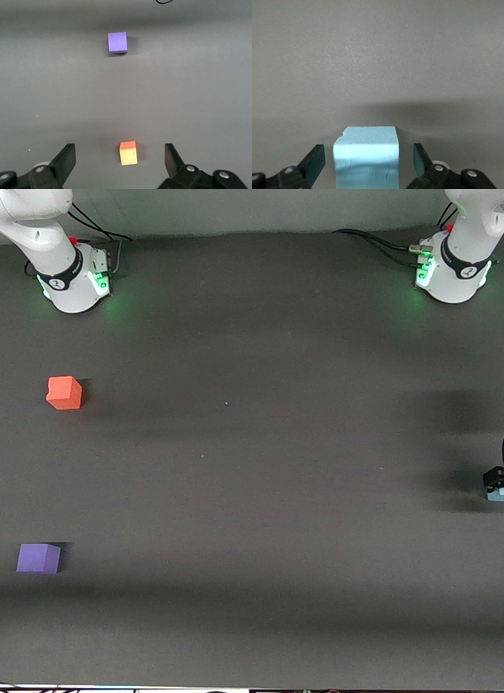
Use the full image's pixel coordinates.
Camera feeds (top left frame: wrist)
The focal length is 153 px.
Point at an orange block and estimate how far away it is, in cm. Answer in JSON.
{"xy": [128, 154], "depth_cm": 56.6}
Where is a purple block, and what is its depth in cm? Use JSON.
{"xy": [117, 42], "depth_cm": 51.1}
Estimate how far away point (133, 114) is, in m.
0.603
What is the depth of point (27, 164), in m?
0.637
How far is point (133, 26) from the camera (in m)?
0.559
